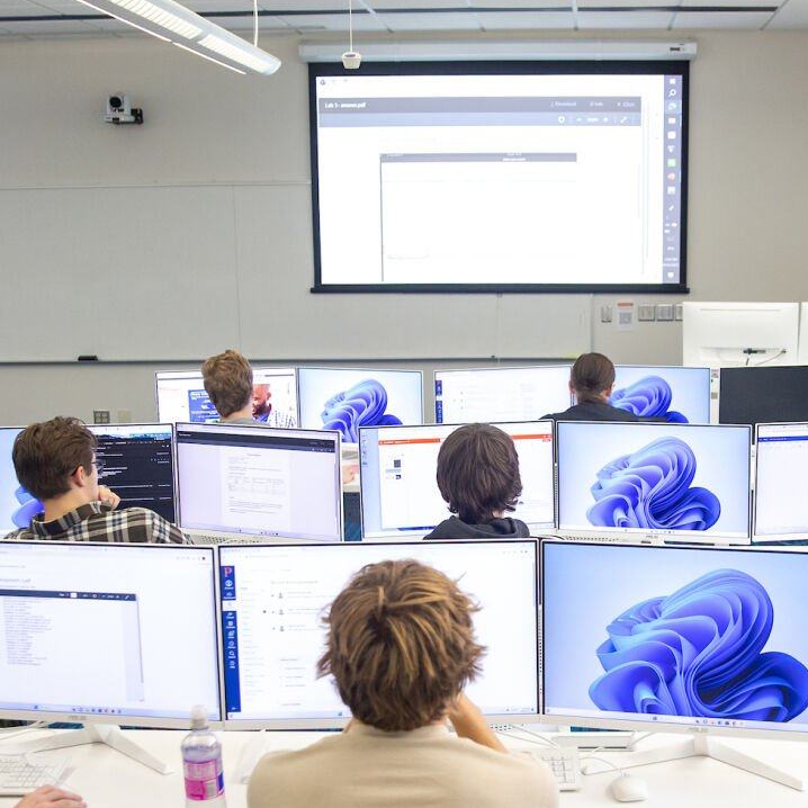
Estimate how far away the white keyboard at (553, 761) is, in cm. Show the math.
Edges: (532, 747), (579, 790)
Real size ≈ 12.5 cm
Apparent size = √((579 - 532)² + (790 - 747)²) = 64 px
Focal length ≈ 1240 px
Distance = focal length · real size / apparent size = 1240 · 12.5 / 64 = 242.2 cm
